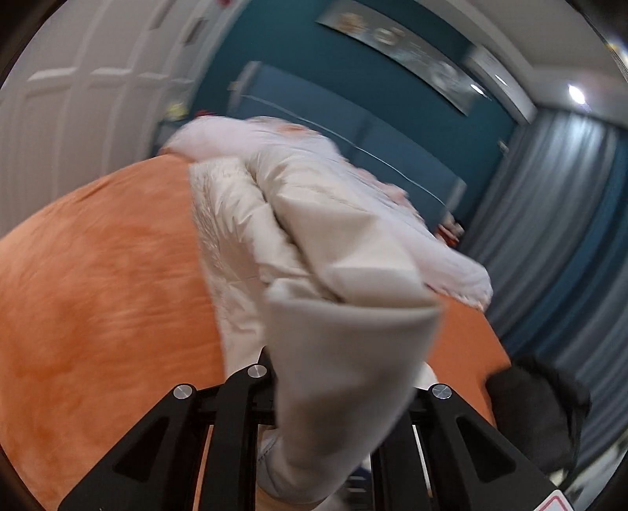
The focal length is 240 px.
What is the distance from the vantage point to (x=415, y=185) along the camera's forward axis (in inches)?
66.88

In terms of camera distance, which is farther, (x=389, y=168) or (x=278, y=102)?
(x=389, y=168)

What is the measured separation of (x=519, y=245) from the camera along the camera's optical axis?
4.476 feet

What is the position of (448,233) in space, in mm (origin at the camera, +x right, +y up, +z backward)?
(1201, 278, -1973)

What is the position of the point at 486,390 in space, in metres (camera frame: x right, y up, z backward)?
(0.553, -0.409, -0.567)

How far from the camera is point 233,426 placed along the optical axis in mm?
51

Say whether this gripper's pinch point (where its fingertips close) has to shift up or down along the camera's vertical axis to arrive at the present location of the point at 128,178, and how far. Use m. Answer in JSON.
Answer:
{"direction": "up", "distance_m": 0.290}

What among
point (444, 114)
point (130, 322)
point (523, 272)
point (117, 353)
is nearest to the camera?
point (117, 353)

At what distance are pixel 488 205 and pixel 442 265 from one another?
144.8 cm

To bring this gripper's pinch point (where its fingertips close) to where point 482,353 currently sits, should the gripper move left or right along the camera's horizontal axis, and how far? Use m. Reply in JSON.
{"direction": "right", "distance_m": 0.660}

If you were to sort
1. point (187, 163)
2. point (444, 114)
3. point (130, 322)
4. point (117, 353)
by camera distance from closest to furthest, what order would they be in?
point (117, 353), point (130, 322), point (187, 163), point (444, 114)

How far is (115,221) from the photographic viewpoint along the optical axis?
39.2 cm

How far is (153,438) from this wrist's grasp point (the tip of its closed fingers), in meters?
0.100

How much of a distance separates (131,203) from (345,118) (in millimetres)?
1508

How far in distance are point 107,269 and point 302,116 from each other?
1564mm

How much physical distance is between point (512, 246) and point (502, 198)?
524mm

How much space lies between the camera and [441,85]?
1376mm

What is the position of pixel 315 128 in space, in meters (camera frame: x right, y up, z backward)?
(-0.003, 0.937, -1.504)

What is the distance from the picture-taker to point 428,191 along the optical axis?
5.663 ft

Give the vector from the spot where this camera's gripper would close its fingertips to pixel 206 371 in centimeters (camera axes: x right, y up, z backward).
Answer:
(-15.3, -11.6, -16.3)

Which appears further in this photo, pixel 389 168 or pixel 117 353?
pixel 389 168

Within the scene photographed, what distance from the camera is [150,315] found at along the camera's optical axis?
0.306 metres

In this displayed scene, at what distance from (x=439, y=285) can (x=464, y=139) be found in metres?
1.469

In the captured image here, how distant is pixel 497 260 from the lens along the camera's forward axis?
1563mm

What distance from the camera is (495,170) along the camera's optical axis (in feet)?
5.554

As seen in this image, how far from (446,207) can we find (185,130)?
1.921m

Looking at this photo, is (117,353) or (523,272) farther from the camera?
(523,272)
